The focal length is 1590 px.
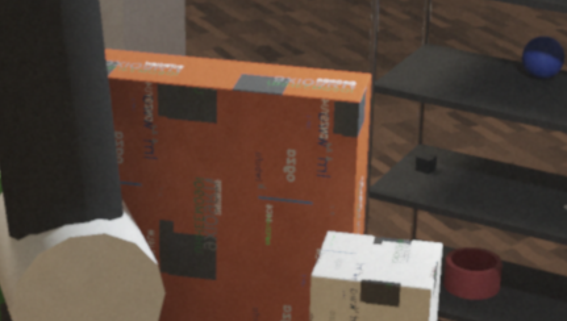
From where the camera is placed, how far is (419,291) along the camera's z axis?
1.066 metres

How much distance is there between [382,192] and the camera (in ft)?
8.263

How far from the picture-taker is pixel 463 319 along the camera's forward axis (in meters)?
2.526

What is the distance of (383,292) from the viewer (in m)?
1.072

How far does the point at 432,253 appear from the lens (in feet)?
3.642

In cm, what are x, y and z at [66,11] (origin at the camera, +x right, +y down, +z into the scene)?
(-13.7, -9.4, 100.8)

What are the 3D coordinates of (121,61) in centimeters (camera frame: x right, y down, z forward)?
(-11.9, -7.3, 117.5)

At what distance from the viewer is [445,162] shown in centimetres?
263.0

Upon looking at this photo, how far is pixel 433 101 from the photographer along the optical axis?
2.409 m

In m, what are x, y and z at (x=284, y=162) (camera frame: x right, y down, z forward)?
(0.001, 0.001, 1.145)

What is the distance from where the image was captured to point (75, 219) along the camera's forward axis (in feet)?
3.502

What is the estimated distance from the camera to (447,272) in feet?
8.511
